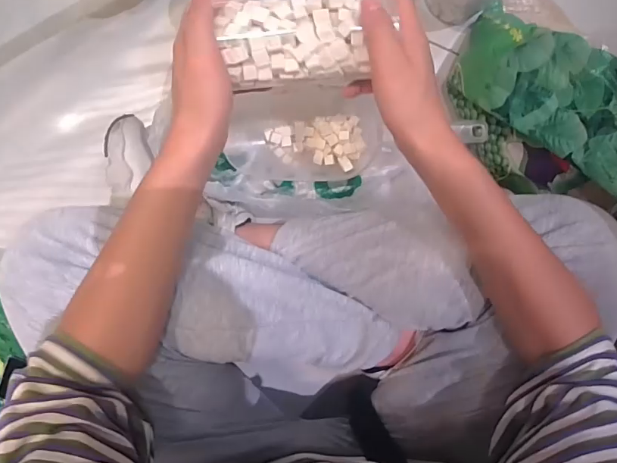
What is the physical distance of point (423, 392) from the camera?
17.50 inches

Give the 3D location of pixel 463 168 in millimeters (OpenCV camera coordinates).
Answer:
(114, -43, 325)

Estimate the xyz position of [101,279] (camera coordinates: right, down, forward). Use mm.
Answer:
(-156, 39, 328)

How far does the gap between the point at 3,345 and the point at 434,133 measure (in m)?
0.579

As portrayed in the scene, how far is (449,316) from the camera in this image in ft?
1.396

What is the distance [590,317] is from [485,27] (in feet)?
1.067

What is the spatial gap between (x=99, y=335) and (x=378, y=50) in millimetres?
302

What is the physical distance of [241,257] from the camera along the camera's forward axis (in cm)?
44.2

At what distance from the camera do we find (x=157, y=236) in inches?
13.30

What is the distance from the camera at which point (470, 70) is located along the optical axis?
18.48 inches

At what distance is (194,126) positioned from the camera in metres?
0.320

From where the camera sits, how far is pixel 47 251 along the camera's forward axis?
0.356m

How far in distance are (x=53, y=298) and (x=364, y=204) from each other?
1.129ft

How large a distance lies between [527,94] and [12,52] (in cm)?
65.4

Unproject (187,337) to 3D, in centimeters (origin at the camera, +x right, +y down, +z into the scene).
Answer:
(-10.6, 9.7, 40.3)

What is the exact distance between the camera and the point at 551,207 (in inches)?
15.47

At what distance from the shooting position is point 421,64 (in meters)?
0.321
